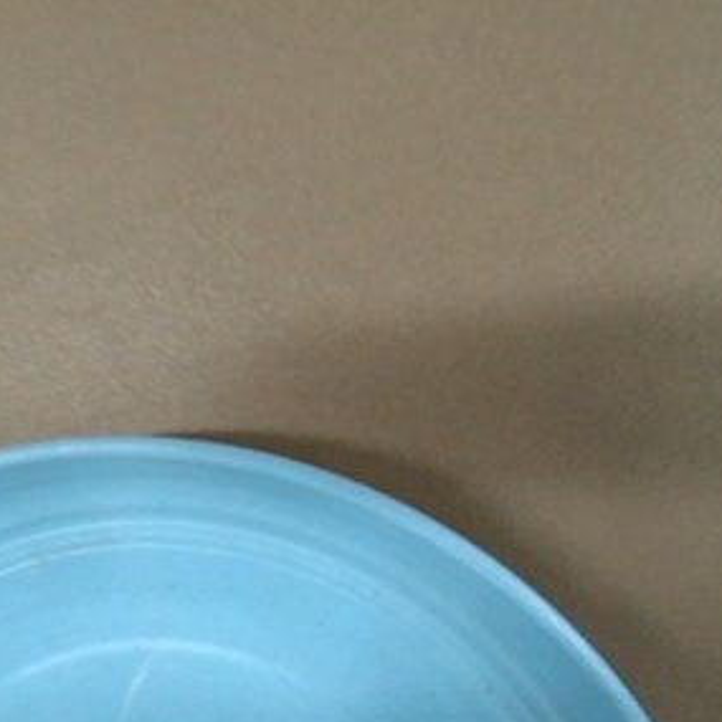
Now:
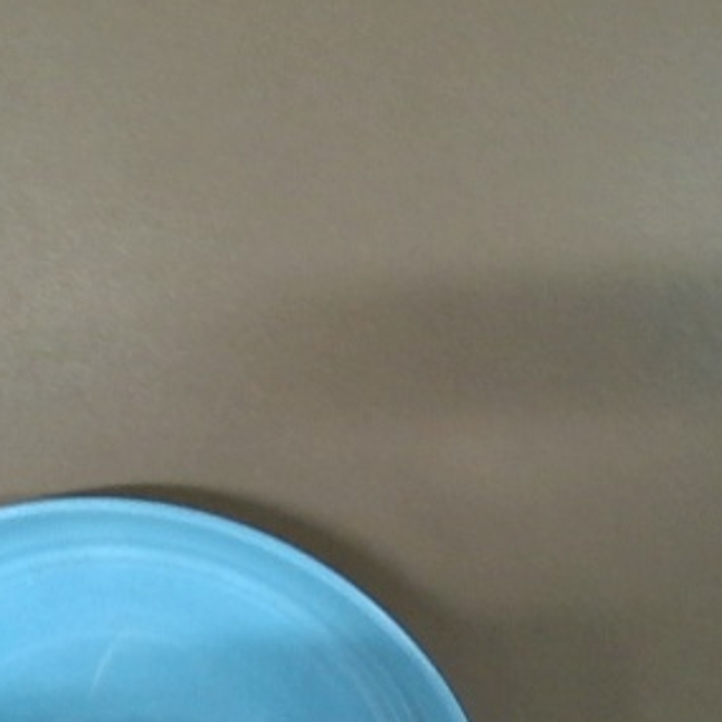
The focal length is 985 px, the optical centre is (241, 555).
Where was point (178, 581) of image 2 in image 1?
[237, 566]
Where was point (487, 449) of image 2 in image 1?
[688, 366]
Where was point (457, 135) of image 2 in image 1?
out of view
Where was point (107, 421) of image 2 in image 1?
[137, 345]
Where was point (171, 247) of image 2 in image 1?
[220, 91]
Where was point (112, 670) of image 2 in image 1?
[148, 695]
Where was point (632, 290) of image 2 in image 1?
out of view
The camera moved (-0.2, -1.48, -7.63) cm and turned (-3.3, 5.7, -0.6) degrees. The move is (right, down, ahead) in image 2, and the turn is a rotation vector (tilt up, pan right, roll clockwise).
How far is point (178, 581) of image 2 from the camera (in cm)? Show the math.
Same point in image 1: (237, 566)
Lens distortion: small
Without the rotation = (237, 566) rotated by (3.3, -5.7, 0.6) degrees = (139, 509)
Shift in y = 509 − 581 = -72 px
Pixels from centre = 509 − 555 = -46 px
Depth = (focal length × move down − pixels from centre × move ahead) ÷ shift = (985 × (-1.48) − (-46) × (-7.63)) ÷ (-72) = (-1457.8 − 350.98) ÷ (-72) = -1808.78 ÷ (-72) = 25.1 cm
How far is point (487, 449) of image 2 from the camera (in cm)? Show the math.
Same point in image 1: (688, 366)
Lens distortion: small
Without the rotation = (688, 366) rotated by (3.3, -5.7, 0.6) degrees = (581, 319)
Shift in y = 319 − 449 = -130 px
Pixels from centre = 319 − 555 = -236 px
Depth = (focal length × move down − pixels from centre × move ahead) ÷ shift = (985 × (-1.48) − (-236) × (-7.63)) ÷ (-130) = (-1457.8 − 1800.68) ÷ (-130) = -3258.48 ÷ (-130) = 25.1 cm
